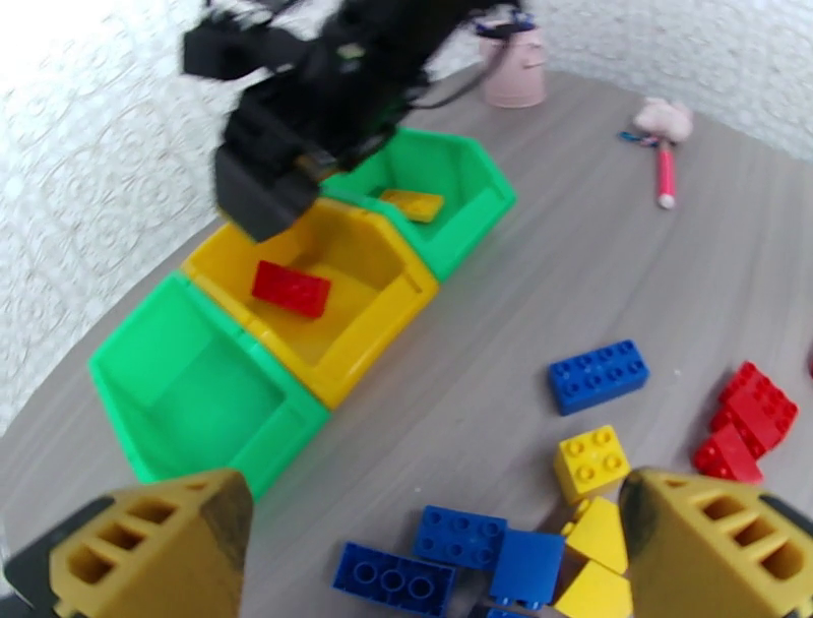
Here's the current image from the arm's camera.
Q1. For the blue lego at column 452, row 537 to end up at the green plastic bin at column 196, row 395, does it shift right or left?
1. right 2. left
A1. 2. left

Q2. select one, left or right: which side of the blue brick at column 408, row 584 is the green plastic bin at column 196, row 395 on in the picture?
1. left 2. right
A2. 1. left

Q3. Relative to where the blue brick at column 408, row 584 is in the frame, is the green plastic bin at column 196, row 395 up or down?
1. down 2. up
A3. 2. up

